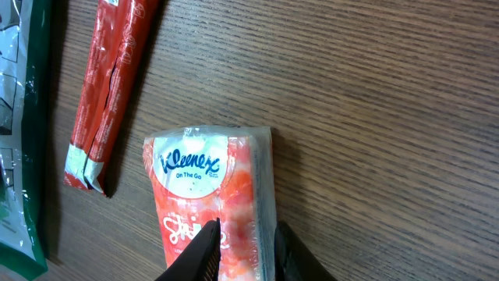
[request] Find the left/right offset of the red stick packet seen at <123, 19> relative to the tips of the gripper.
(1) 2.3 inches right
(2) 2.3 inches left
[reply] 2
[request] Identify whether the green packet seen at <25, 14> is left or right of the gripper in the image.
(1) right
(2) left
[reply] 2
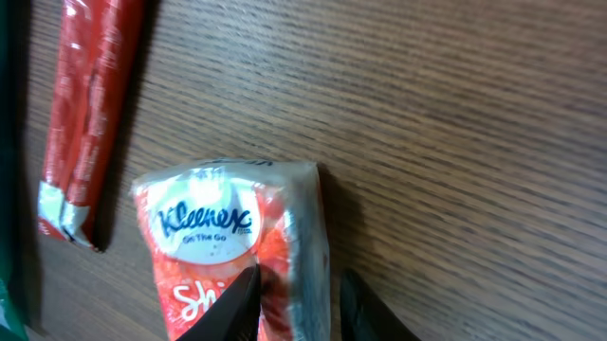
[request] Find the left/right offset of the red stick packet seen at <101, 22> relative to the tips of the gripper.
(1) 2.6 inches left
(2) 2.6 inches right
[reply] 1
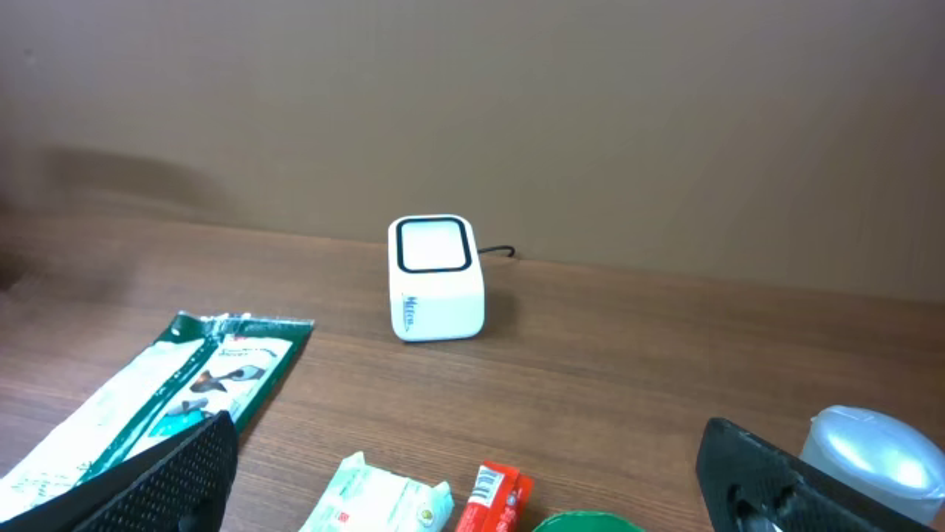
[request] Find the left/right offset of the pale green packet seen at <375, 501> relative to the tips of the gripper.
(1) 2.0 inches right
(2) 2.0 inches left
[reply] 2
